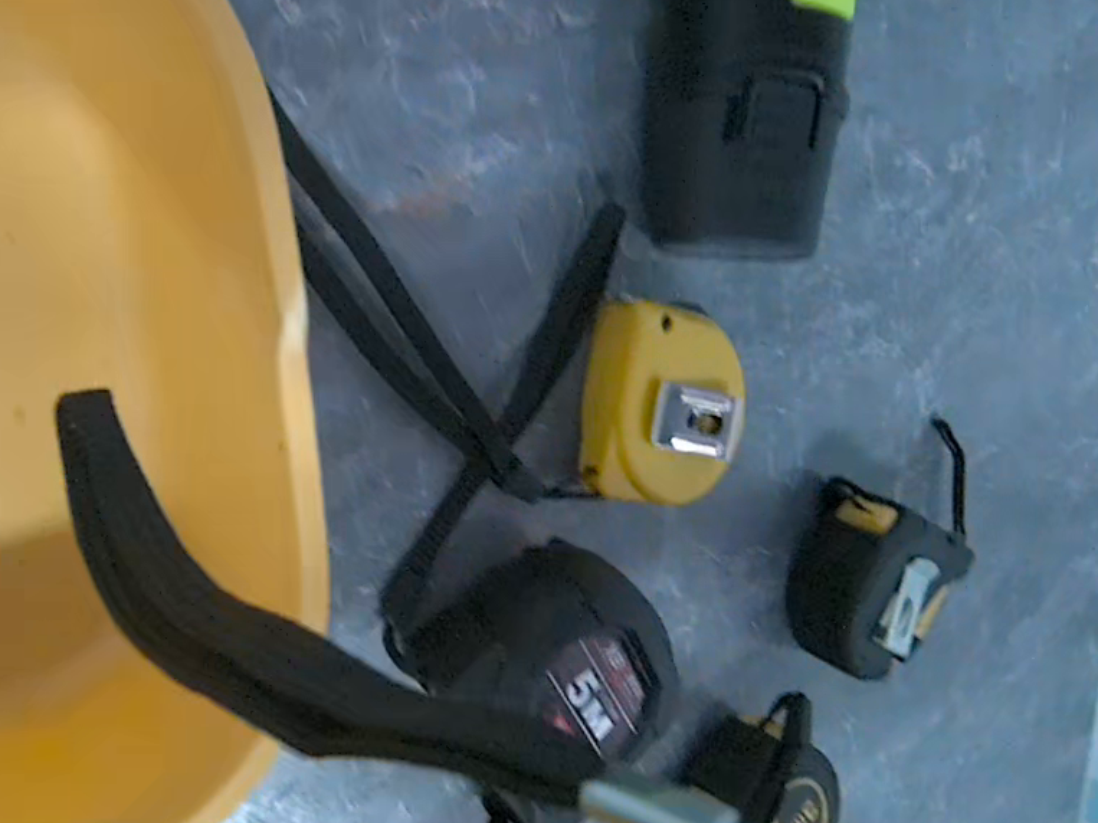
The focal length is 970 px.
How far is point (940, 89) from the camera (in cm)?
37.0
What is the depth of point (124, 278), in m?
0.218
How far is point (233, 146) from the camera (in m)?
0.173
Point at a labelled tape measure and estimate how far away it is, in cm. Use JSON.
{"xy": [875, 573], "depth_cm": 34.8}
